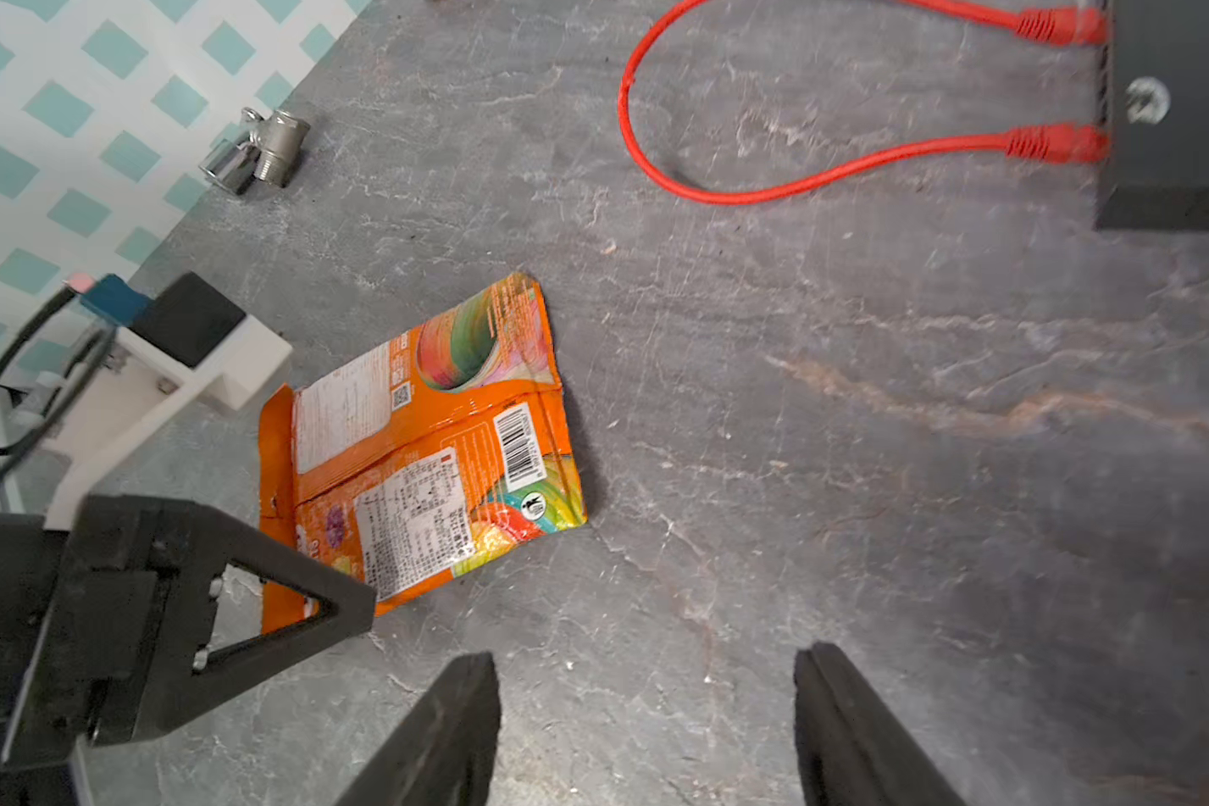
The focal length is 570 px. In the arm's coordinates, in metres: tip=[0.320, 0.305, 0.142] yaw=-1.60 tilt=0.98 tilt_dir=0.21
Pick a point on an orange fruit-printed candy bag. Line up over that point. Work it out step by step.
Orange fruit-printed candy bag: pixel (441, 445)
Going straight down, the gripper lands at: (766, 692)
Error right in the picture ~ -0.145 m
Error up in the picture ~ 0.098 m
Picture right, in the arm's axes = (cos(yaw), sin(yaw)) = (cos(-1.60), sin(-1.60)) = (-0.029, -1.000)
Picture up, in the arm's axes = (-sin(yaw), cos(yaw)) = (1.000, -0.029)
Move = error right * picture right + error up * picture up = -0.145 * (-0.029, -1.000) + 0.098 * (1.000, -0.029) = (0.102, 0.142) m
Goal = tip + move = (0.320, 0.305) + (0.102, 0.142) = (0.422, 0.447) m
Length of the move = sqrt(0.102**2 + 0.142**2) = 0.175 m
Lined up before the move (within 0.02 m)? 0.175 >= 0.02, so no
